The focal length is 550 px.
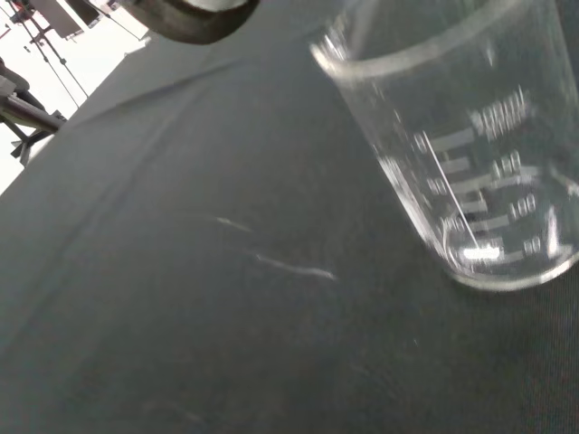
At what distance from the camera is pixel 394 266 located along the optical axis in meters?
0.24

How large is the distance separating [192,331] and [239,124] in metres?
0.20

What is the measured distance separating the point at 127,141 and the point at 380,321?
1.266 feet

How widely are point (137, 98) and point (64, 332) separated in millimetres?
339

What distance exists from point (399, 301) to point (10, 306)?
0.32 m

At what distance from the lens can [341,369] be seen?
0.22 metres

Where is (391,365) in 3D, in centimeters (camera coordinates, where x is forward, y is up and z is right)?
(20.9, -5.6, 3.7)

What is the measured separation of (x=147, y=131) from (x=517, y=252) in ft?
1.32

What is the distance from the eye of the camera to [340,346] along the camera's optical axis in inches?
8.95

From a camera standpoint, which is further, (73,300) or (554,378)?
(73,300)

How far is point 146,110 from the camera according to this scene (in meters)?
0.57

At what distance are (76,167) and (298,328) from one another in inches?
15.70

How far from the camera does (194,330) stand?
284 mm

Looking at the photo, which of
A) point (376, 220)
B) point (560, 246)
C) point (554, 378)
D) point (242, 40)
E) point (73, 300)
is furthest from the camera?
point (242, 40)

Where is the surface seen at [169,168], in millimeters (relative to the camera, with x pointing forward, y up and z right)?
(439, 39, -97)

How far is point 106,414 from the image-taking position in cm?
27.6

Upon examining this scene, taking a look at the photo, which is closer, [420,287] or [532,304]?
[532,304]

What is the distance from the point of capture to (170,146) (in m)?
0.47

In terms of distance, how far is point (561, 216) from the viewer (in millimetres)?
205

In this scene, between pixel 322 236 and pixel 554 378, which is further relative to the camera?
pixel 322 236

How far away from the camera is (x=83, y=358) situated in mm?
320

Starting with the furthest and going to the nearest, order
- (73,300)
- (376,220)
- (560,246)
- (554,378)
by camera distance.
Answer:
(73,300), (376,220), (560,246), (554,378)

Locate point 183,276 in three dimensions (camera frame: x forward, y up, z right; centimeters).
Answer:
(32.4, -3.4, -6.4)
